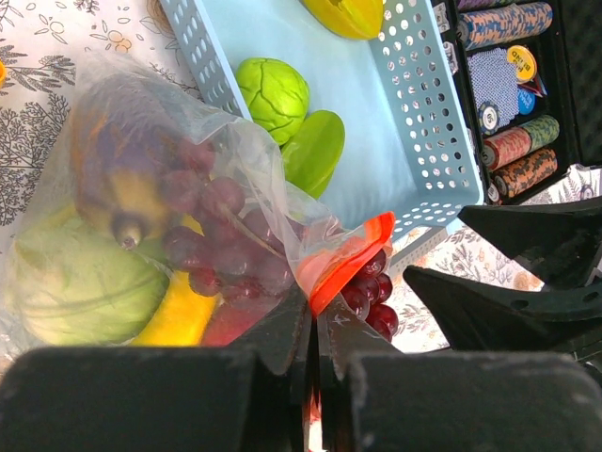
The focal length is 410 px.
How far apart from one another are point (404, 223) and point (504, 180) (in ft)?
0.567

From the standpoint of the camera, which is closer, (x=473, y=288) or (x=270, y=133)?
(x=473, y=288)

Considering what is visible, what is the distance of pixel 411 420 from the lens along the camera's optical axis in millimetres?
30

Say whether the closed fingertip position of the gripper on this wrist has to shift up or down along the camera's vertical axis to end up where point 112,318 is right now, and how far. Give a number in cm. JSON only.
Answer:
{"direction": "down", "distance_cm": 3.2}

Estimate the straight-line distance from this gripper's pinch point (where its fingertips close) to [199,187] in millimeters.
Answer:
82

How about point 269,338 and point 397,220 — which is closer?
point 269,338

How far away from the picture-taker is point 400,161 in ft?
1.480

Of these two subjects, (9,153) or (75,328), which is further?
(9,153)

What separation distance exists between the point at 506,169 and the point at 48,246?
48.7 centimetres

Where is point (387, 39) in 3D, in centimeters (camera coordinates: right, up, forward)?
(8.6, 18.6, 39.9)

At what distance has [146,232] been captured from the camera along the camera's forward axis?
0.701ft

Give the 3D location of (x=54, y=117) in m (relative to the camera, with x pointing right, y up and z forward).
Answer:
(-0.174, 0.077, 0.293)

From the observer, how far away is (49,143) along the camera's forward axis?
0.959ft

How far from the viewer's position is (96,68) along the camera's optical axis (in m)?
0.304

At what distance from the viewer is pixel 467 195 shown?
410 millimetres

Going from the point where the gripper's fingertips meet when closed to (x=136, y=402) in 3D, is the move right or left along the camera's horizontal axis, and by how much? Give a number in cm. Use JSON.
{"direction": "left", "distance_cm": 1.8}

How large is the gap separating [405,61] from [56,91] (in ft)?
0.990

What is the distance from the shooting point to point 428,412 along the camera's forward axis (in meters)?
0.030

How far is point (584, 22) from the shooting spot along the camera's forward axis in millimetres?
523

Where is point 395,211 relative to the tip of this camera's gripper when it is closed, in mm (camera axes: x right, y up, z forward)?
(100, 37, 297)

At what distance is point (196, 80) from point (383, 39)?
0.659 ft

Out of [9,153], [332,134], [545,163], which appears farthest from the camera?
[545,163]

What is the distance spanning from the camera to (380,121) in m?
0.435

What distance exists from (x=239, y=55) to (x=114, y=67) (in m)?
0.103

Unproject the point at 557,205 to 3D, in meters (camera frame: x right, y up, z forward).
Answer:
(0.169, 0.013, 0.257)

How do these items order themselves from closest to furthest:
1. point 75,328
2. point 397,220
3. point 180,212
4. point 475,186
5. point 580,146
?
point 180,212 < point 75,328 < point 475,186 < point 397,220 < point 580,146

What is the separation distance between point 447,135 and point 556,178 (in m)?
0.269
